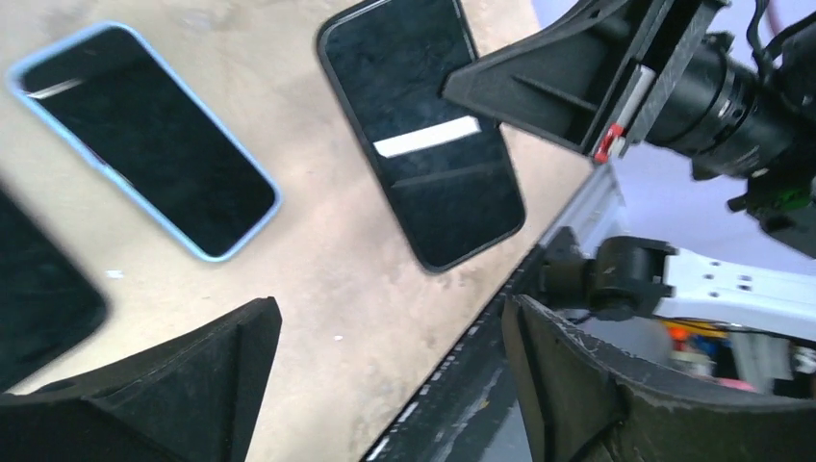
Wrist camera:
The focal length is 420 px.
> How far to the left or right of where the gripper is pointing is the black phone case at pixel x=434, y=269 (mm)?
right by 20
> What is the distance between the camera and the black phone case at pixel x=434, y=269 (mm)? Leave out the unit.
242
